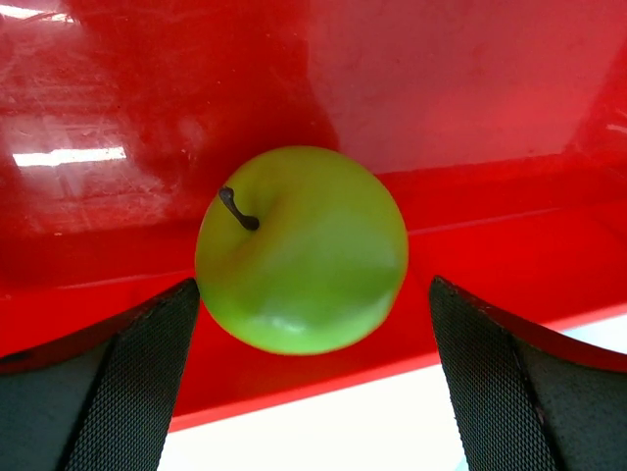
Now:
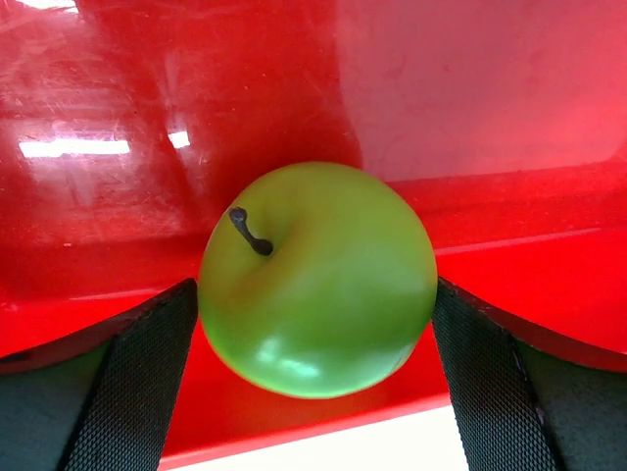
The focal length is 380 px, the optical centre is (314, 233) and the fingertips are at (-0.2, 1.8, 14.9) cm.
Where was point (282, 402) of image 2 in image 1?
[275, 361]
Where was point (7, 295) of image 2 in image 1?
[4, 286]
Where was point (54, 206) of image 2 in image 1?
[45, 197]
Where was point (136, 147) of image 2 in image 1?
[121, 139]
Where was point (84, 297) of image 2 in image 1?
[76, 285]
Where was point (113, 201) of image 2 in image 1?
[100, 191]
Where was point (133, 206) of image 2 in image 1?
[119, 195]
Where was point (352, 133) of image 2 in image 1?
[318, 122]
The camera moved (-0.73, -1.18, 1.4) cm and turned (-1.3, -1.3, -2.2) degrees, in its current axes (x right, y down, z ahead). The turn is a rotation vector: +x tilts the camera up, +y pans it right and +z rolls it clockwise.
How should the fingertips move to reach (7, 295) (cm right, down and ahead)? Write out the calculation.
In image 1: (4, 286)
Lens distortion: small
Corrected for the turn = (4, 286) rotated by (1.3, 1.3, 2.2) degrees = (17, 265)
Shift in y = 265 - 295 = -30 px
Pixels from centre = 265 - 233 = 32 px
Depth = (focal length * move down - pixels from centre * move ahead) / shift = (380 * (-1.18) - 32 * 1.4) / (-30) = (-448.4 - 44.8) / (-30) = -493.2 / (-30) = 16.4 cm
Right of the camera ~ -13.4 cm
Down from the camera ~ 2.7 cm
From the fingertips = (right, down, depth) - fingertips = (-13.4, 2.7, 16.4) - (-0.2, 1.8, 14.9) = (-13.2, 0.9, 1.5) cm
Between the fingers? no
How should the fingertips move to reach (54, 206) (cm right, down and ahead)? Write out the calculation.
In image 1: (45, 197)
Lens distortion: small
Corrected for the turn = (45, 197) rotated by (1.3, 1.3, 2.2) degrees = (59, 179)
Shift in y = 179 - 206 = -27 px
Pixels from centre = 179 - 233 = -54 px
Depth = (focal length * move down - pixels from centre * move ahead) / shift = (380 * (-1.18) - (-54) * 1.4) / (-27) = (-448.4 - (-75.6)) / (-27) = -372.8 / (-27) = 13.8 cm
Right of the camera = (x - centre x) * depth / focal length = (54 - 314) * 13.8 / 380 = -9.4 cm
Down from the camera = (y - centre y) * depth / focal length = (206 - 233) * 13.8 / 380 = -1.0 cm
From the fingertips = (right, down, depth) - fingertips = (-9.4, -1.0, 13.8) - (-0.2, 1.8, 14.9) = (-9.2, -2.8, -1.1) cm
Between the fingers? no
